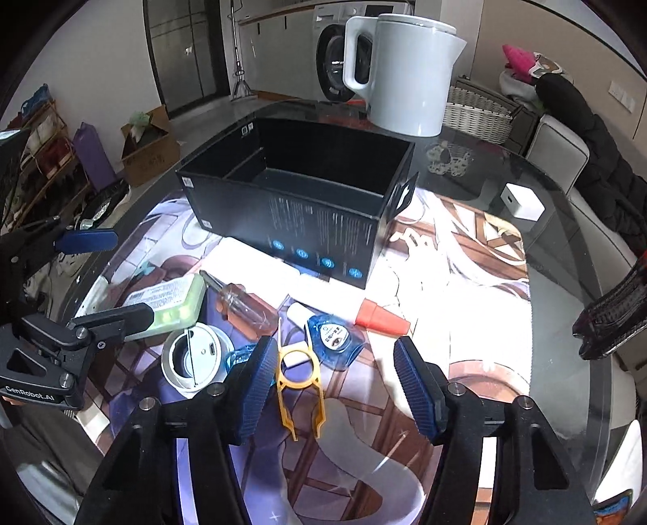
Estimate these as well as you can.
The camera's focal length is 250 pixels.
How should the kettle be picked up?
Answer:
By its handle, keeping it upright.
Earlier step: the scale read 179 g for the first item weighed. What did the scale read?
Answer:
The scale read 179 g.
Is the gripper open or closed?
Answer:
The gripper at the bottom is open.
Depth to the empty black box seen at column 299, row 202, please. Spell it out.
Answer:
one hundred forty-one millimetres
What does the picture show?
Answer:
Robot grippers reach over a glass table with a printed covering, holding an open black box, a white kettle and a pile of small items, in a lived-in room.
